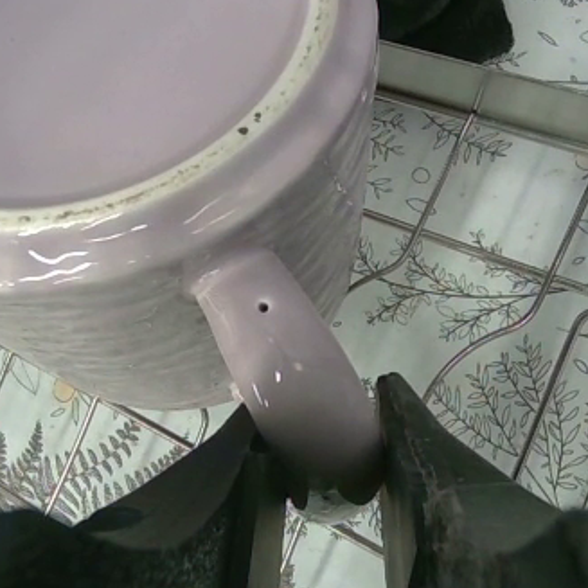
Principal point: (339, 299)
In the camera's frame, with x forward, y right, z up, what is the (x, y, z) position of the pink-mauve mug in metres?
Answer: [0.113, -0.042, 0.032]
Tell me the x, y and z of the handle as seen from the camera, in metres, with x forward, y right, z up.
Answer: [0.104, -0.006, -0.012]
